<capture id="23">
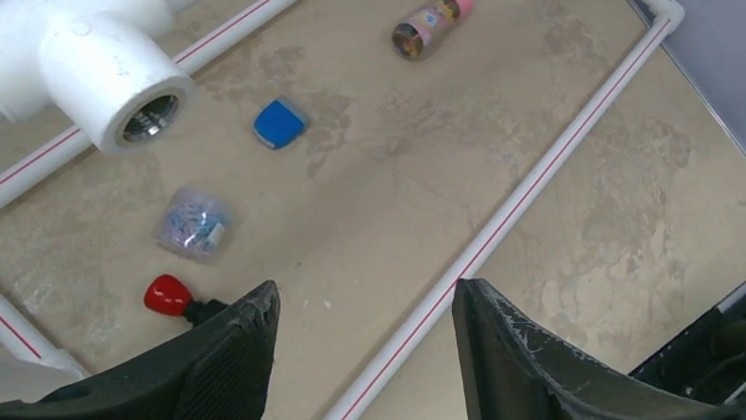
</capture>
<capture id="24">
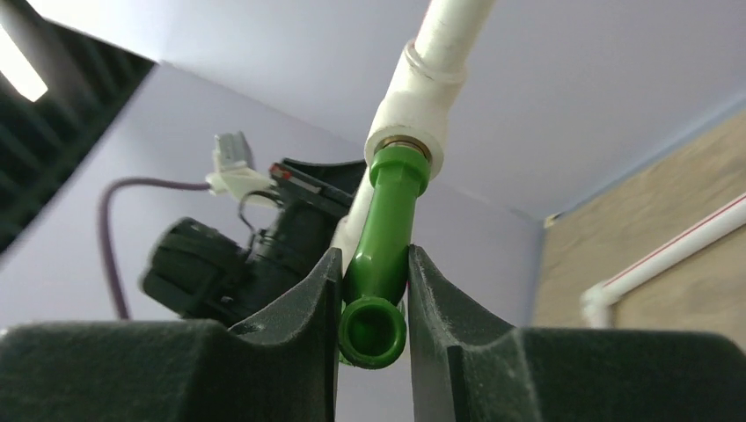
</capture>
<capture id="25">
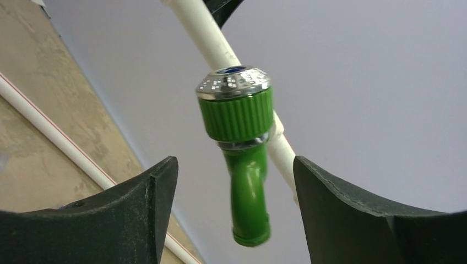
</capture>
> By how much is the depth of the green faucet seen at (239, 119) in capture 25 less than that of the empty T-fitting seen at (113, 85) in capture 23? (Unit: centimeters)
4.9 centimeters
